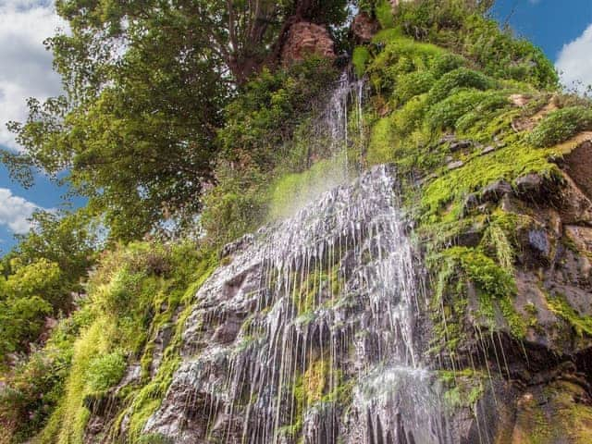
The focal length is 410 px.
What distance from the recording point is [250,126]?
38.8ft

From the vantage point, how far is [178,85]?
551 inches

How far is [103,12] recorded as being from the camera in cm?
1329

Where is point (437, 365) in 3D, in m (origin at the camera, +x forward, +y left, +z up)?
(4.46, -1.53, -1.56)

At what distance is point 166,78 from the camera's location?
1346 centimetres

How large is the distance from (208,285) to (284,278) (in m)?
1.57

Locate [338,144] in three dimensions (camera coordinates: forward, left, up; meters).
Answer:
(10.44, -1.07, 1.96)

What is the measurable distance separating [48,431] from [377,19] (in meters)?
14.5

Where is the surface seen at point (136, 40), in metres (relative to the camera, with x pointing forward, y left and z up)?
(13.52, 5.24, 5.97)

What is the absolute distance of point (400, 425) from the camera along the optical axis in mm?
4004

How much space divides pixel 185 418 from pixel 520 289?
4585 mm

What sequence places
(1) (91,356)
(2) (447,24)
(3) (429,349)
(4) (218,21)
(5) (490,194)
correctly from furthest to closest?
(4) (218,21)
(2) (447,24)
(1) (91,356)
(5) (490,194)
(3) (429,349)

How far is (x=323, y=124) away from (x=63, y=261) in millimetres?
13799

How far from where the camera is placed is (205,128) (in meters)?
14.7

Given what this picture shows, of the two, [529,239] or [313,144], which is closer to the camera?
[529,239]

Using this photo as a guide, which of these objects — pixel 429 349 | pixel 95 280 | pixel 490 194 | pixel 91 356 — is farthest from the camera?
pixel 95 280

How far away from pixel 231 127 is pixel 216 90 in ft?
12.3

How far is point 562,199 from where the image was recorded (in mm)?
5344

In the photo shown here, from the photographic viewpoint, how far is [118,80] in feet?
43.5

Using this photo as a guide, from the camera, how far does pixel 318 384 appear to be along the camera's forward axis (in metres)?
5.08

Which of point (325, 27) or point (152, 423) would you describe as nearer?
point (152, 423)

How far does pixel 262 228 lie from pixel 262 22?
1119 centimetres
